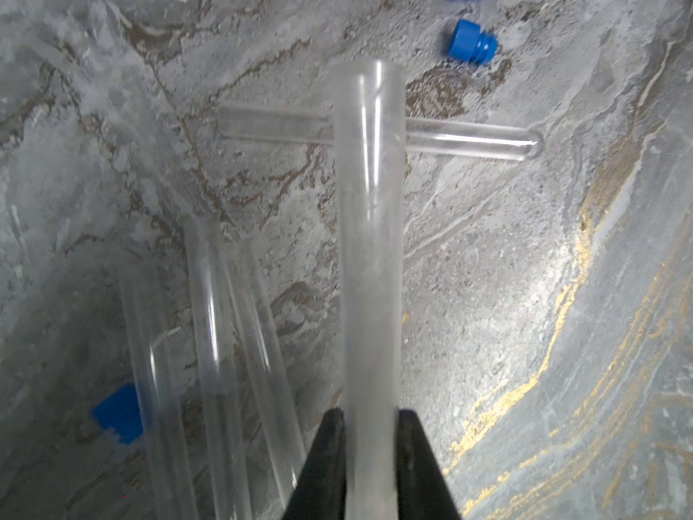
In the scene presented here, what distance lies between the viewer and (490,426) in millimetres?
151

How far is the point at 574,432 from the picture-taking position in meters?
0.147

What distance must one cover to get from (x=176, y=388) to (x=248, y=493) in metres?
0.055

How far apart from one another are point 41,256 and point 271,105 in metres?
0.131

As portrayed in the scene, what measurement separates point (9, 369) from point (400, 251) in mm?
190

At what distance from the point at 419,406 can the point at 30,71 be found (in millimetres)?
248

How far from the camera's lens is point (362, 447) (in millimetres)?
83

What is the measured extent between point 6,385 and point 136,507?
8.1cm

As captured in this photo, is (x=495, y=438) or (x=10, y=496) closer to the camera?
(x=495, y=438)

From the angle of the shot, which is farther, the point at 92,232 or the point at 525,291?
the point at 92,232

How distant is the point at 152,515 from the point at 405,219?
0.556 ft

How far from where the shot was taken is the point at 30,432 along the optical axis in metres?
0.175

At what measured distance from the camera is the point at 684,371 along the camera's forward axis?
0.467 ft

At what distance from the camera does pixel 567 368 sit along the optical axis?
0.148 m

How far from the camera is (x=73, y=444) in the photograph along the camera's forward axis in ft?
0.565

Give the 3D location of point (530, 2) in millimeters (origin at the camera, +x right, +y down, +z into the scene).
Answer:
(93, -121, 156)

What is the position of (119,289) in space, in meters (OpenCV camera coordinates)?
(-0.106, 0.013, 0.173)

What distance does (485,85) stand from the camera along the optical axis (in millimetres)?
157

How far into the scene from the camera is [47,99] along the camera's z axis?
18.2 cm

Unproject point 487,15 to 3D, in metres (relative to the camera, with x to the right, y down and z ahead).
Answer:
(0.071, -0.115, 0.158)
